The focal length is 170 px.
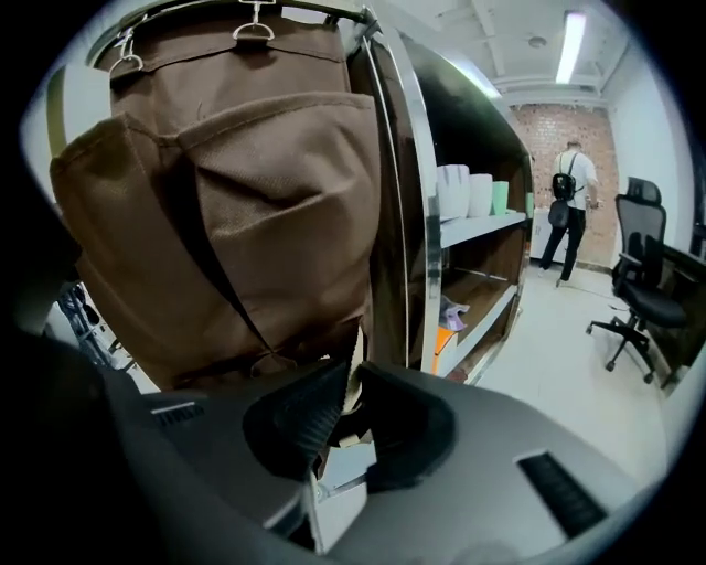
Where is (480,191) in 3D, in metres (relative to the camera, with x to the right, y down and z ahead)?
(0.266, -0.190, 0.278)

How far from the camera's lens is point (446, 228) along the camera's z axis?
0.619ft

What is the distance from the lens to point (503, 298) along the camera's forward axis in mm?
487

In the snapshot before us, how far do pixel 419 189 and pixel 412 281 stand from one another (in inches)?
3.10

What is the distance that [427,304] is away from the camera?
15.0 cm

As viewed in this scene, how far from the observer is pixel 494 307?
0.452 meters

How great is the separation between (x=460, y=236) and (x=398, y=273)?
0.133 m

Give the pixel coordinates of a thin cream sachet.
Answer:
(353, 371)

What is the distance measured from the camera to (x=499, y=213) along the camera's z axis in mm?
360

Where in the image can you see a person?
(575, 210)

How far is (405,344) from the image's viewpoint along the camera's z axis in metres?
0.172

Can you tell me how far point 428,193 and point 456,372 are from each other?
72.3 cm

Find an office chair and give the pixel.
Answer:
(641,291)

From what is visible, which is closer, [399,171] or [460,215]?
[399,171]

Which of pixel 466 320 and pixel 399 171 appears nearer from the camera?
pixel 399 171

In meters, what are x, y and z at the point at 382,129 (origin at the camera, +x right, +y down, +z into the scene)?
(0.023, -0.129, 0.111)

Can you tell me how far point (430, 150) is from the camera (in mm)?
108

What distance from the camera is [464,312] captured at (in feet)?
1.505

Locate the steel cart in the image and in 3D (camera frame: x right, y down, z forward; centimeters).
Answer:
(404,222), at (4.1, -4.9, 13.1)

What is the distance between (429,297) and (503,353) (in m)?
0.879

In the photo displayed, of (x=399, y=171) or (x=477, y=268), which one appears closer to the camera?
(x=399, y=171)
